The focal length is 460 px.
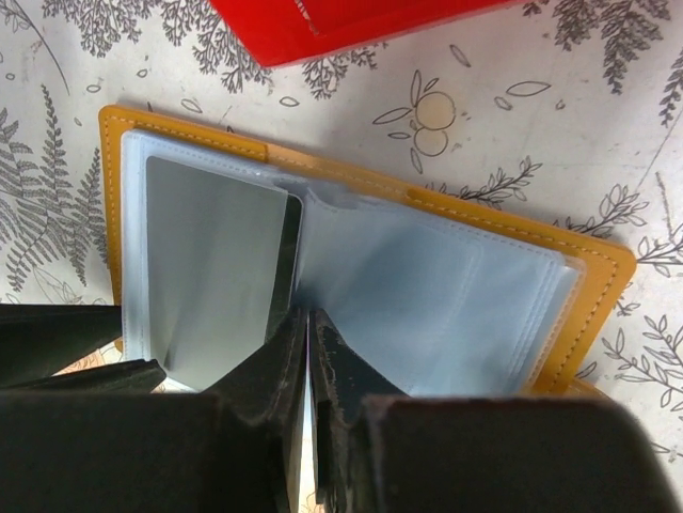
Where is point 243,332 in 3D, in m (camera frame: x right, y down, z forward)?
(-0.034, 0.027, 0.158)

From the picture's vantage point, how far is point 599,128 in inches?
4.44

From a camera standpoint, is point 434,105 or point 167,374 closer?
point 434,105

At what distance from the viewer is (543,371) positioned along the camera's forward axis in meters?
0.14

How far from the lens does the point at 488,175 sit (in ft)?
0.41

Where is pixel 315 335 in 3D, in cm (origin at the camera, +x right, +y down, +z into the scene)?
(-0.7, 2.0, 11.7)

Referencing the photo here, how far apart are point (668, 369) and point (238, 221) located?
0.421 ft

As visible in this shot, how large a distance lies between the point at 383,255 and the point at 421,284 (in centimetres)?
1.3

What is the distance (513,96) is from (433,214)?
0.113 feet

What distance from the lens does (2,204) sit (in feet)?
0.59

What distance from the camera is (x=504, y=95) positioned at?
11.6 centimetres

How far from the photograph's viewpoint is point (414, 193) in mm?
129

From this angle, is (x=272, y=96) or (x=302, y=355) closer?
(x=302, y=355)

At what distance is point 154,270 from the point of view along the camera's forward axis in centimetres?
16.1

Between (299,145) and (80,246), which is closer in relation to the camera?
(299,145)

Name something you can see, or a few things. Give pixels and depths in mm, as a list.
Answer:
- bin [354, 26]: 88 mm
- holder [590, 278]: 124 mm
- grey card [206, 258]: 152 mm

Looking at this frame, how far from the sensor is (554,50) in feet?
0.36

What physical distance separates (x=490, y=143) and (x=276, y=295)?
0.253 ft
